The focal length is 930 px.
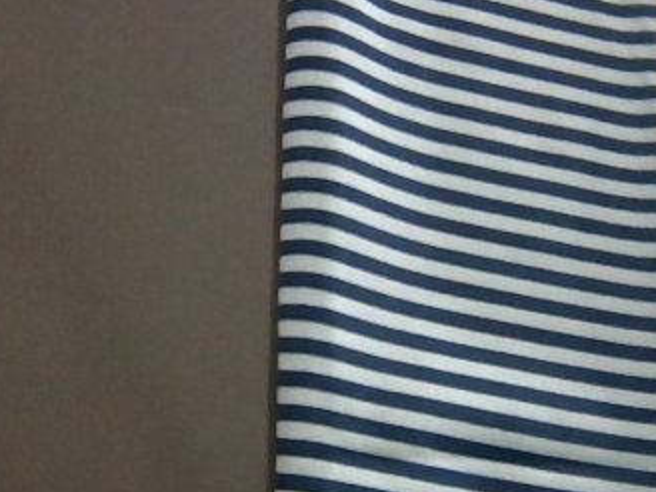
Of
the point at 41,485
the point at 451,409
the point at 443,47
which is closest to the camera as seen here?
the point at 41,485

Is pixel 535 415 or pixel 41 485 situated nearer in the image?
pixel 41 485

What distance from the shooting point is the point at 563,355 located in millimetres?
189

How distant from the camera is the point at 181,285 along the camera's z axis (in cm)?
17.5

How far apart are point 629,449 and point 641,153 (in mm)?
63

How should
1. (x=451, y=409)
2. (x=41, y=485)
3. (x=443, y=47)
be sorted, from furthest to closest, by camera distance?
(x=443, y=47), (x=451, y=409), (x=41, y=485)

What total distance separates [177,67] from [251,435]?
0.074 meters

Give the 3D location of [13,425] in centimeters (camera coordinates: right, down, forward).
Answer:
(-5.6, 3.2, 16.1)

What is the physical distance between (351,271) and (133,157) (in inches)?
1.87

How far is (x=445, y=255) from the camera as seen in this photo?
190mm

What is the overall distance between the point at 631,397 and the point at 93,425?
0.106 metres

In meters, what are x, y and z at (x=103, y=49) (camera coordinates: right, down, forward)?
(-0.044, -0.039, 0.185)

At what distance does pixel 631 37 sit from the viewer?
213 millimetres

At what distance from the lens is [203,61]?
0.189m

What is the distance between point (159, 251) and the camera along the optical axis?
17.6 cm

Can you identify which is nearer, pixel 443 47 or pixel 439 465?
pixel 439 465

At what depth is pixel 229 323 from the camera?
176 millimetres

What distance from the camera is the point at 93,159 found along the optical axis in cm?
17.8

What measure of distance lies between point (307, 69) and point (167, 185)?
0.122 ft

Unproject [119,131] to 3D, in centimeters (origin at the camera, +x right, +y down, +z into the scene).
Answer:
(-4.0, -2.2, 18.1)

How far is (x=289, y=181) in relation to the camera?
18.5 cm

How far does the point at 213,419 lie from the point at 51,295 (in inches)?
1.49
